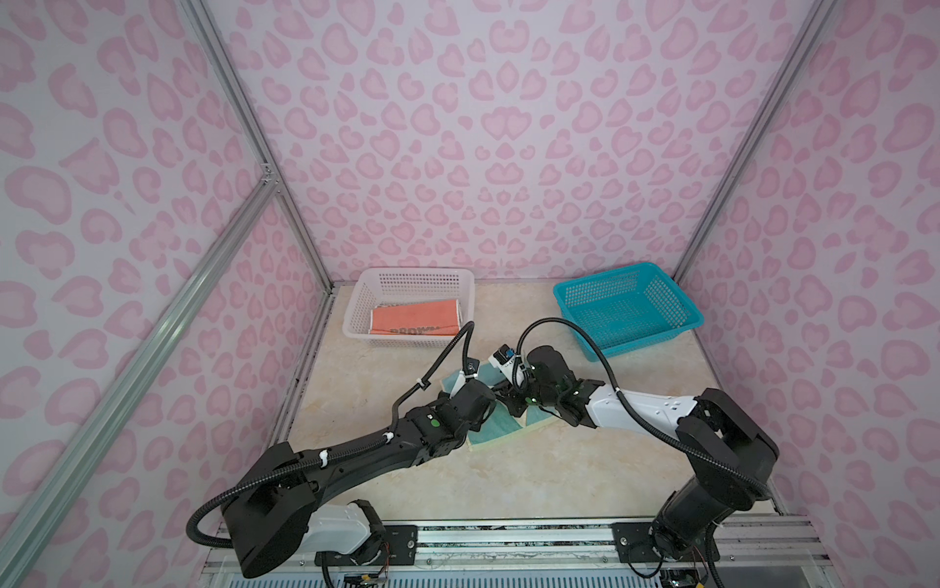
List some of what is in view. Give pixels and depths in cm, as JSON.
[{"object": "aluminium frame diagonal bar", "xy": [266, 185], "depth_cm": 90.8}]
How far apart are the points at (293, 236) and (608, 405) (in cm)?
97.4
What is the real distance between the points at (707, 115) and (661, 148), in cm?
11.2
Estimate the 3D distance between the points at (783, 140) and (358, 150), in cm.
99.8
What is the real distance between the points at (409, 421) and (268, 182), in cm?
73.5
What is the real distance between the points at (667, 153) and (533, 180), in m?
0.34
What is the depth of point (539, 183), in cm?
100.5
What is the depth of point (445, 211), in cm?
106.8
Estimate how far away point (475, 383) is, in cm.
66.6
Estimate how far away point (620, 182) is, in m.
1.00
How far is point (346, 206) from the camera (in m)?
1.04
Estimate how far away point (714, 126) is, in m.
0.89
